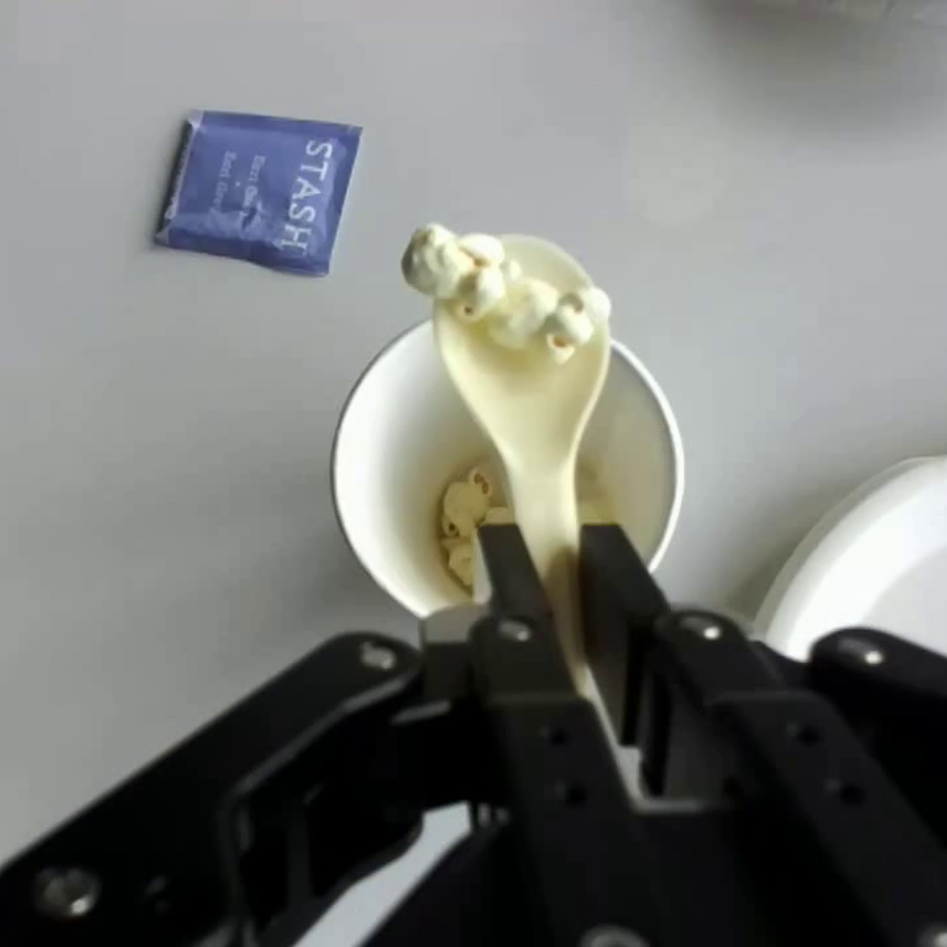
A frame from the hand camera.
Jaw opening for the blue tea sachet located at (255,201)? Tell me briefly. I'd put it at 7.4 cm.
Could you work out the distance between the blue tea sachet located at (255,201) and the cup located at (408,436)? Tell me briefly. My estimate is 16.8 cm.
Work out which of the cup and the blue tea sachet located at (255,201) is closer to the camera. Tell me briefly. the cup
